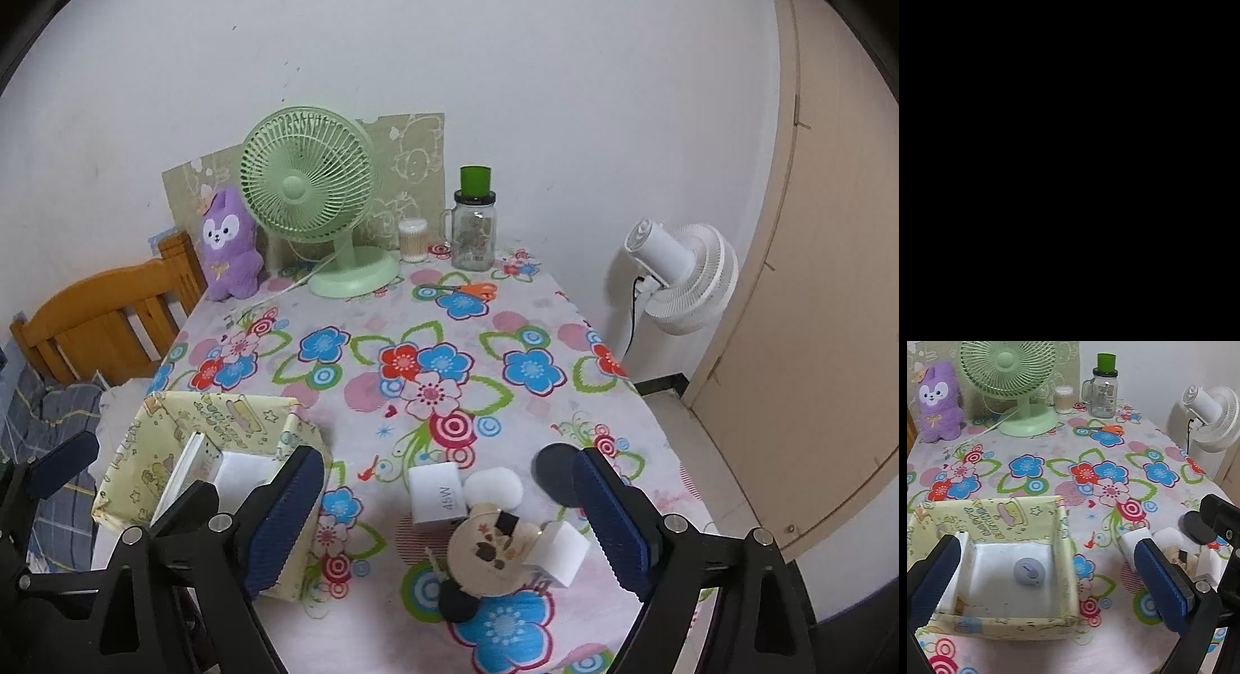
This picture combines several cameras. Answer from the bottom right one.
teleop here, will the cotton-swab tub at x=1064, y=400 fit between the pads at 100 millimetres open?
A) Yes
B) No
A)
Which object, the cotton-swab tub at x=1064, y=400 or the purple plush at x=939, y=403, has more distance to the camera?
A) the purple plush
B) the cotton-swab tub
B)
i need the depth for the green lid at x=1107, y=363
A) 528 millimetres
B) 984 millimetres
A)
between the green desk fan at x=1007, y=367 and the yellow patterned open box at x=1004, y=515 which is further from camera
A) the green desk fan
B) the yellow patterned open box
A)
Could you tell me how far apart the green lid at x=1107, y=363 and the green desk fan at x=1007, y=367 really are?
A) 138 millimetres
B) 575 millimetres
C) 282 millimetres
C)
